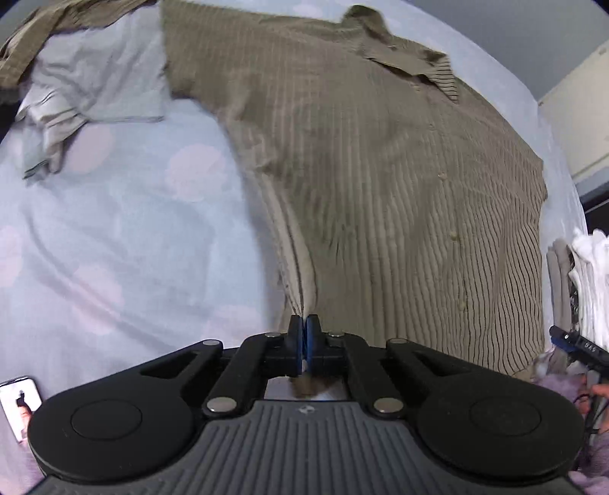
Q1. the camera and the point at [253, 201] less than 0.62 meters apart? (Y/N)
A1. Y

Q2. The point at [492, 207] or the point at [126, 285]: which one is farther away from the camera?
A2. The point at [492, 207] is further away.

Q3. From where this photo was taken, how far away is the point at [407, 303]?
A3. Roughly 0.282 meters from the viewpoint.

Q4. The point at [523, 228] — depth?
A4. Roughly 0.396 meters from the viewpoint.

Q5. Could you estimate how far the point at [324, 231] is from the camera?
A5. Depth: 0.272 meters.

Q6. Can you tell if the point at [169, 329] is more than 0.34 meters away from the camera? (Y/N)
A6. N

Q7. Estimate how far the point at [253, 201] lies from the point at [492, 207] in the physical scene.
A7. That's roughly 0.361 meters.

